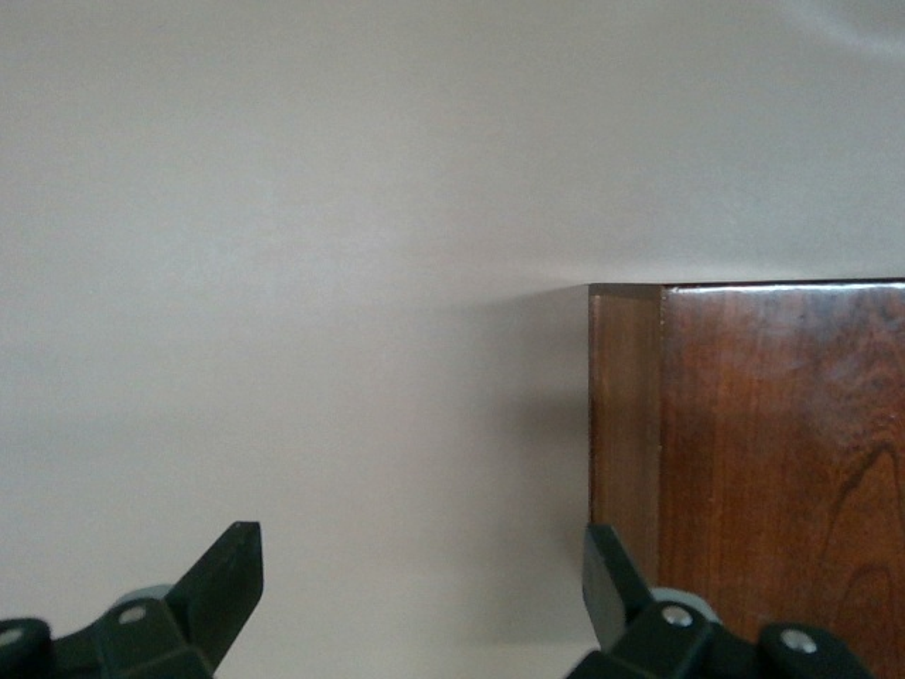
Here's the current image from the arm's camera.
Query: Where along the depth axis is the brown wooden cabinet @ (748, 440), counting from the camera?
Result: around 380 mm
